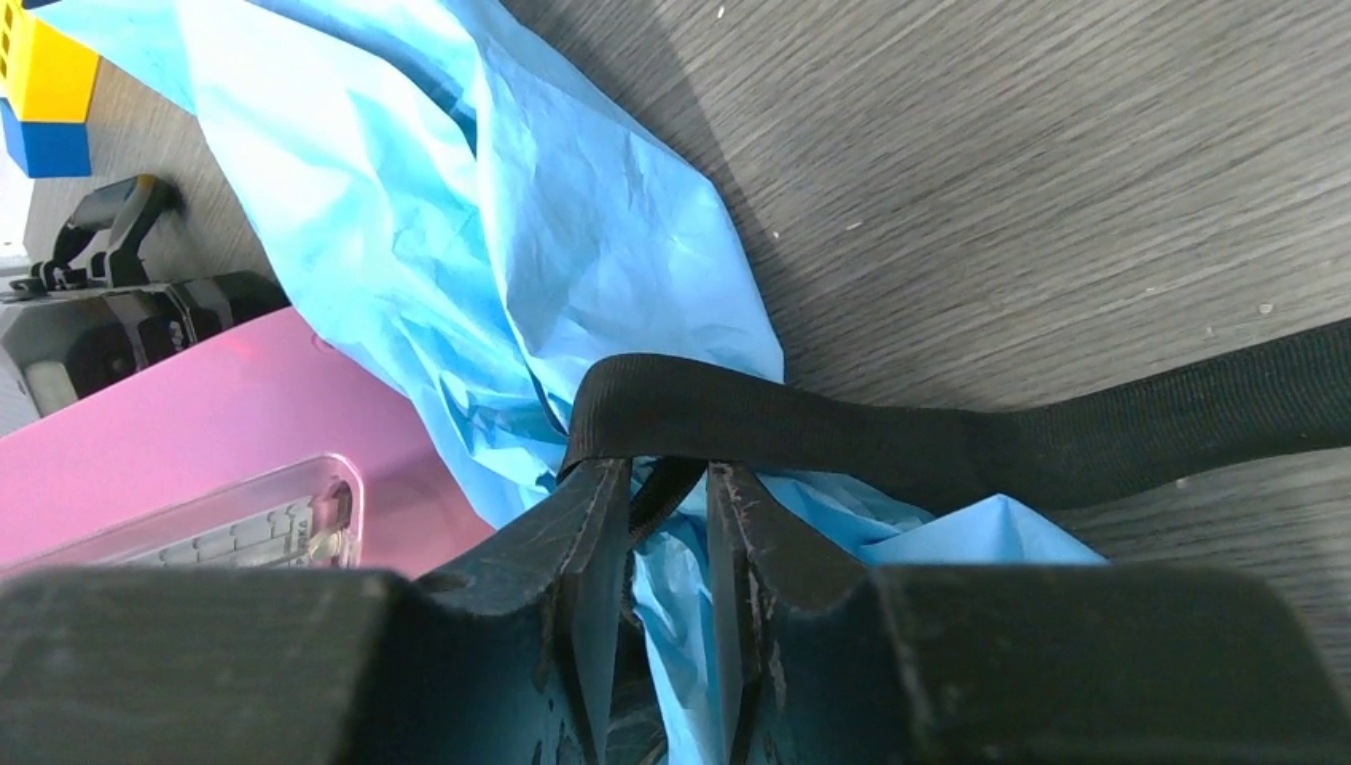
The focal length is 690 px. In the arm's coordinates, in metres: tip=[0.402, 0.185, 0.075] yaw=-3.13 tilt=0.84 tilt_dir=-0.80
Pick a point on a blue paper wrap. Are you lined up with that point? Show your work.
Blue paper wrap: pixel (499, 239)
Going straight down, the gripper lands at: (665, 462)
Error right in the picture ≈ -0.038 m
Error up in the picture ≈ 0.045 m
Picture right, in the arm's axes = (cos(yaw), sin(yaw)) = (cos(-3.13), sin(-3.13)) = (-1.000, -0.012)
Picture up, in the arm's axes = (-sin(yaw), cos(yaw)) = (0.012, -1.000)
Move = error right × picture right + error up × picture up = -0.038 × (-1.000, -0.012) + 0.045 × (0.012, -1.000) = (0.039, -0.045) m
New position = tip + move = (0.402, 0.185) + (0.039, -0.045) = (0.441, 0.140) m
Distance to move = √(0.039² + (-0.045)²) = 0.060 m
Lined up (within 0.02 m)? 0.060 ≥ 0.02, so no
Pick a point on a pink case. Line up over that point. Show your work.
Pink case: pixel (255, 423)
Going straight down, the gripper lands at: (665, 462)
Error right in the picture ≈ -0.151 m
Error up in the picture ≈ -0.020 m, ignoring height (the point only appears above the landing spot because of the viewpoint)
Picture right, in the arm's axes = (cos(yaw), sin(yaw)) = (cos(-3.13), sin(-3.13)) = (-1.000, -0.012)
Picture up, in the arm's axes = (-sin(yaw), cos(yaw)) = (0.012, -1.000)
Move = error right × picture right + error up × picture up = -0.151 × (-1.000, -0.012) + (-0.020) × (0.012, -1.000) = (0.151, 0.022) m
New position = tip + move = (0.402, 0.185) + (0.151, 0.022) = (0.553, 0.207) m
Distance to move = √(0.151² + 0.022²) = 0.153 m
Lined up before the move (within 0.02 m)? 0.153 ≥ 0.02, so no
